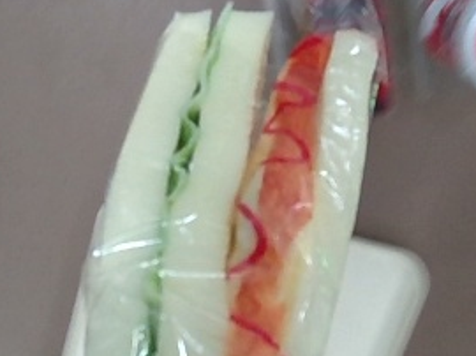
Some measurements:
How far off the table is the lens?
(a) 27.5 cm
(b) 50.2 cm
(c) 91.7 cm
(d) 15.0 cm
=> (b) 50.2 cm
